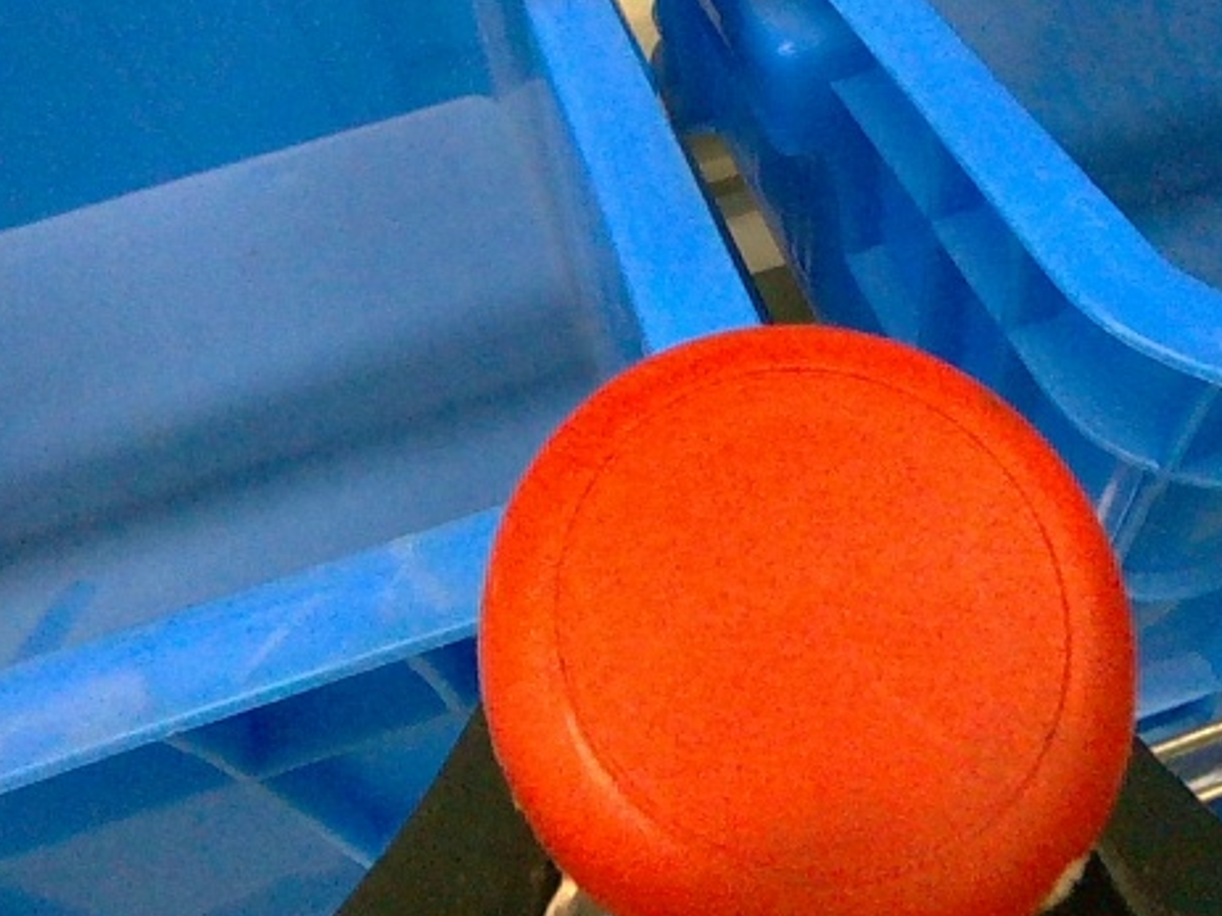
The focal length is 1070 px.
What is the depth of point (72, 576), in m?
0.334
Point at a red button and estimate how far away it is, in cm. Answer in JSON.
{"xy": [806, 626], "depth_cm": 6.1}
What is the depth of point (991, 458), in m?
0.065
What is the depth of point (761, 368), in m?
0.068
